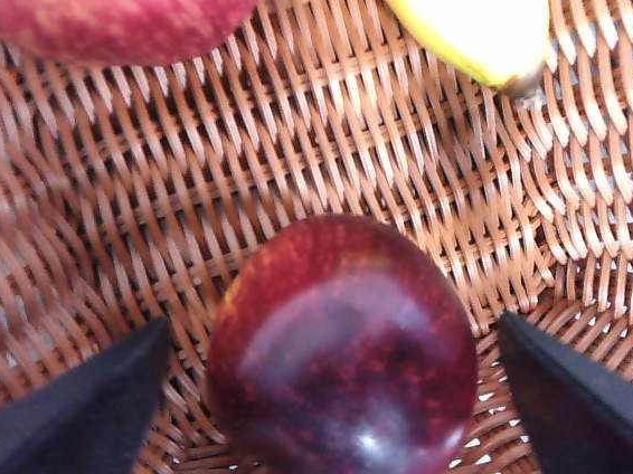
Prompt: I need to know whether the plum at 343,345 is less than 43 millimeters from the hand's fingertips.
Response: Yes

